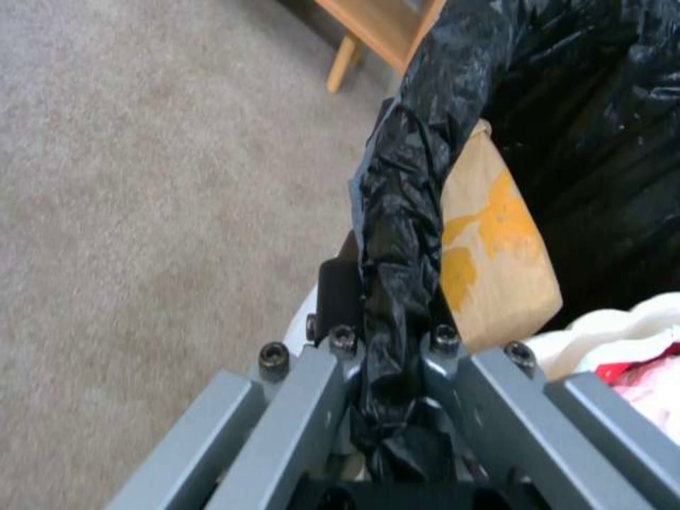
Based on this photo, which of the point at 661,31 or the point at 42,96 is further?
the point at 42,96

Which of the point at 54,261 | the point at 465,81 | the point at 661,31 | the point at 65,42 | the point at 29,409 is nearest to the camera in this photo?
the point at 465,81

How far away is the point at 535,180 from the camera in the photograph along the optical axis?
195 mm

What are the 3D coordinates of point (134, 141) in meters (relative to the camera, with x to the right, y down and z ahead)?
(-0.347, -0.143, 0.584)

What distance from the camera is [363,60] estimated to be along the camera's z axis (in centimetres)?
106.5

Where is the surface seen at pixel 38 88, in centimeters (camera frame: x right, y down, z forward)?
(-47.8, -19.6, 54.6)

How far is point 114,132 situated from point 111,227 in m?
0.146

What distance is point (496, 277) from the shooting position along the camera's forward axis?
141mm

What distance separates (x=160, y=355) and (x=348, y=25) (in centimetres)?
65.5

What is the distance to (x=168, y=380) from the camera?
45.3 centimetres

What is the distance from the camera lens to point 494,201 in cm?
14.3

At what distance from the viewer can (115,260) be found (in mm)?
487

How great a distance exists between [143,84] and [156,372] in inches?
16.69

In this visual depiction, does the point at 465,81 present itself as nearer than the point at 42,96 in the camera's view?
Yes

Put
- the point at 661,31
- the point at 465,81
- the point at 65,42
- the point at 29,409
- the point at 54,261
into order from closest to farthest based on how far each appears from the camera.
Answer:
the point at 465,81 → the point at 661,31 → the point at 29,409 → the point at 54,261 → the point at 65,42

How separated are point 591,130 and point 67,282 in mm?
561

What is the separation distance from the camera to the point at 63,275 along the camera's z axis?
1.474 ft

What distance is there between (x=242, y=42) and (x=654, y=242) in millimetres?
855

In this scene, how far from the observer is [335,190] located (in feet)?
2.479

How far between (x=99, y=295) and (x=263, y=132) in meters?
0.395

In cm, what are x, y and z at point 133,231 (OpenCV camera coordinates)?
(-30.8, -2.5, 51.6)

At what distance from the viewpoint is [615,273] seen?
7.83 inches

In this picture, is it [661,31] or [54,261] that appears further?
[54,261]
